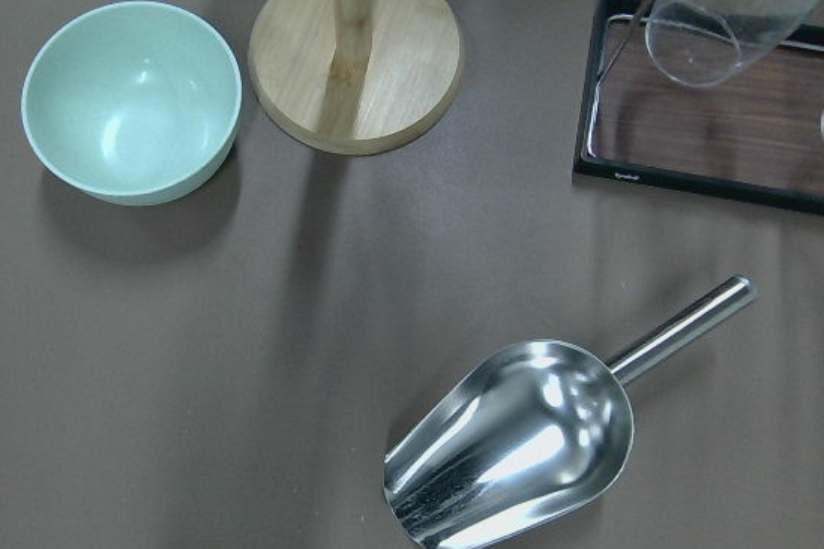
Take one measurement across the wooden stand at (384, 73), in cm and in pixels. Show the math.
Physical size ~ 14.3 cm
Endpoints: (251, 73), (460, 73)
Size in the image = 460 - 251 = 209 px
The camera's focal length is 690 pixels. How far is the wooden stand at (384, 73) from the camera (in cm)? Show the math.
Distance from the camera = focal length * physical size / size in the image = 690 * 14.3 / 209 = 47.2 cm
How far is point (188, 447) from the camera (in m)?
0.430
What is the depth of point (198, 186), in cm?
44.5
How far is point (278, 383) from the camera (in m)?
0.439
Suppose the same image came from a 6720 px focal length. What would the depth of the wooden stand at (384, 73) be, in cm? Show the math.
Distance from the camera = focal length * physical size / size in the image = 6720 * 14.3 / 209 = 459.8 cm
